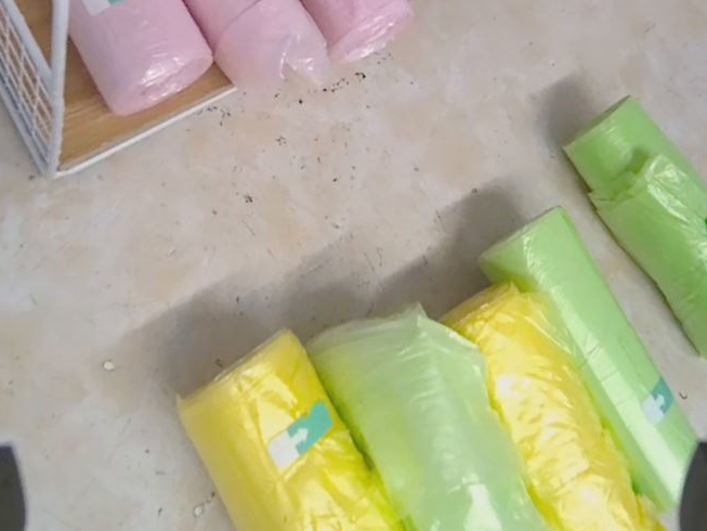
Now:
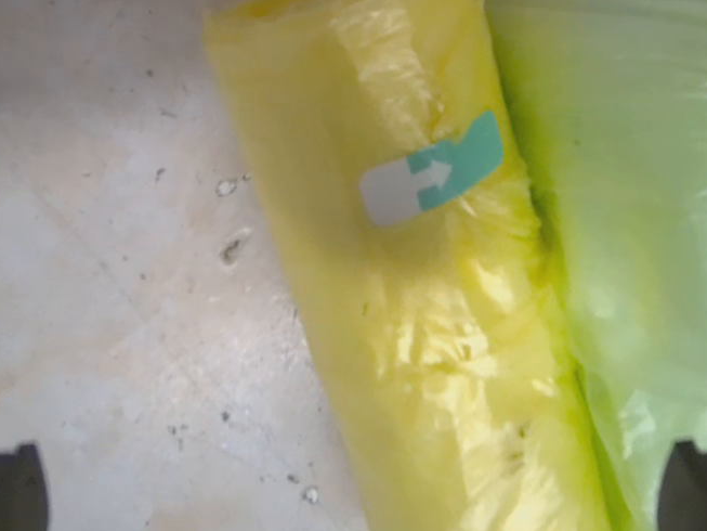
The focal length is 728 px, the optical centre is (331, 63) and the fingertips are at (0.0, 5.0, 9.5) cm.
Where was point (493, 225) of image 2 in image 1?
[335, 455]
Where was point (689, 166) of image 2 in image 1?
[402, 391]
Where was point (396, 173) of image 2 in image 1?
[283, 440]
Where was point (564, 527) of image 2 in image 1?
out of view
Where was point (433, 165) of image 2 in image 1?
[299, 431]
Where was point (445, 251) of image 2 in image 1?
[314, 470]
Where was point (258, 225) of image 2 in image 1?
[220, 528]
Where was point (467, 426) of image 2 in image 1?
out of view
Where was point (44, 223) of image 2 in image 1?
out of view
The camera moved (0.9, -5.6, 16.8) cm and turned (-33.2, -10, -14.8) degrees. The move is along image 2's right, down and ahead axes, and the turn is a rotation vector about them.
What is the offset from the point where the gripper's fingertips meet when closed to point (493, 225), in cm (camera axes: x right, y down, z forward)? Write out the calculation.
In image 1: (335, 455)
Lens distortion: small, but non-square pixels can throw off triangulation
Estimated depth ≈ 12.7 cm
Right of the camera ≈ 2.8 cm
Down from the camera ≈ 2.6 cm
Offset = (right, down, depth) − fingertips = (2.8, 2.6, 12.7) − (0.0, 5.0, 9.5) = (2.8, -2.4, 3.2) cm
Would closing now pinch that exact spot? no
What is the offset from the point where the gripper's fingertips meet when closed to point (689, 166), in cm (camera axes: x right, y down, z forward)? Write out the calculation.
In image 1: (402, 391)
Lens distortion: small
Without the rotation = (402, 391) rotated by (33.2, 10, 14.8) degrees = (496, -23)
Shift in x = 496 − 689 = -193 px
Pixels from centre = 496 − 331 = 165 px
Depth = (focal length × move right − pixels from centre × move ahead) ÷ shift = (728 × 0.9 − 165 × 16.8) ÷ (-193) = (655.2 − 2772) ÷ (-193) = -2116.8 ÷ (-193) = 11.0 cm
Right of the camera ≈ 5.4 cm
Down from the camera ≈ 1.4 cm
Offset = (right, down, depth) − fingertips = (5.4, 1.4, 11.0) − (0.0, 5.0, 9.5) = (5.4, -3.6, 1.5) cm
Would closing now pinch that exact spot? no
